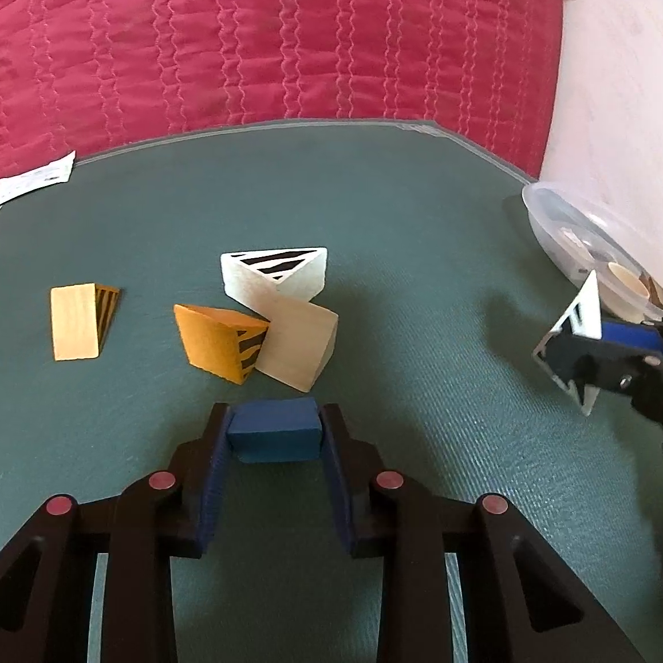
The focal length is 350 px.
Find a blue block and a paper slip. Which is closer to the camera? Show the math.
Blue block: pixel (265, 431), depth ≈ 10.4 cm
Paper slip: pixel (8, 188), depth ≈ 37.7 cm
Comparison: 10.4 < 37.7
Closer: blue block
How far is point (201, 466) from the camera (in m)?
0.084
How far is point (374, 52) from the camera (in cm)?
48.3
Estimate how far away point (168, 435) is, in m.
0.143
